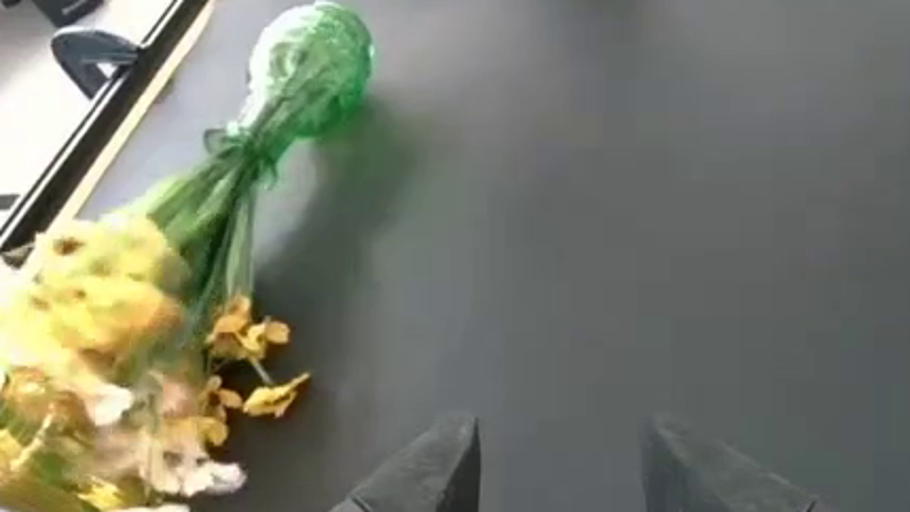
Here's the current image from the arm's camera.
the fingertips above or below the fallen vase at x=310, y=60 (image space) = Below
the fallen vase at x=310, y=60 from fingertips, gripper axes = Left by 5.3 inches, up by 2.7 inches and forward by 14.2 inches
